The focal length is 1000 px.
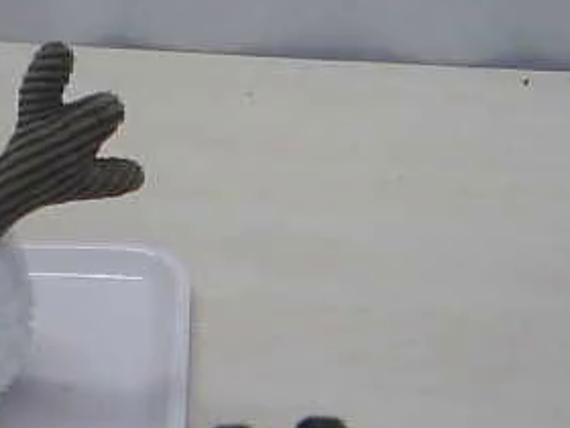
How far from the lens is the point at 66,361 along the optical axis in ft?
1.347

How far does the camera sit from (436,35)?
70.7cm

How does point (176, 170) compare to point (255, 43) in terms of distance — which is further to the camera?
point (255, 43)

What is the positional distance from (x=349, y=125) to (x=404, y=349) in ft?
0.714

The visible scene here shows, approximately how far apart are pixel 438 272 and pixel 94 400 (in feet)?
0.607

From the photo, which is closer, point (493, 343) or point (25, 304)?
point (25, 304)

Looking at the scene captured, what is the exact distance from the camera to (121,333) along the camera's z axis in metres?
0.428

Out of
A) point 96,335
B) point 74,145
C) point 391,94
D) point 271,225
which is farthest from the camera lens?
point 391,94

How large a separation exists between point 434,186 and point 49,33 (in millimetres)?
307

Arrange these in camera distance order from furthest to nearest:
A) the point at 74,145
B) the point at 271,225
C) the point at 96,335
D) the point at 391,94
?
the point at 391,94 > the point at 271,225 > the point at 96,335 > the point at 74,145

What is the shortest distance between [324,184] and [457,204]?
0.072 metres

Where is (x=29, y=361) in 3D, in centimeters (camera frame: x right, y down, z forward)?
(-10.6, 6.1, 40.8)

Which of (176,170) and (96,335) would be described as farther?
(176,170)

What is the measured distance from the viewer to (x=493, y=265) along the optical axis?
497 millimetres

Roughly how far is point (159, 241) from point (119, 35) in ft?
0.841

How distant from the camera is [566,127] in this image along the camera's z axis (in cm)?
63.7

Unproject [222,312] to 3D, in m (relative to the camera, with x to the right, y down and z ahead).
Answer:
(-0.028, 0.045, 0.450)

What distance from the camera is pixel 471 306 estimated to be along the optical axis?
46.7cm

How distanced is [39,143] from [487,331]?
9.16 inches

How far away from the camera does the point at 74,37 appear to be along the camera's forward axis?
0.707 metres

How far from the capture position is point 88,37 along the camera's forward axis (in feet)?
2.320

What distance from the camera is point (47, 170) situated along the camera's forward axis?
30.5 cm

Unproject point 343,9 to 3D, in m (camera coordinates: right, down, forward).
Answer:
(0.039, -0.140, 0.697)
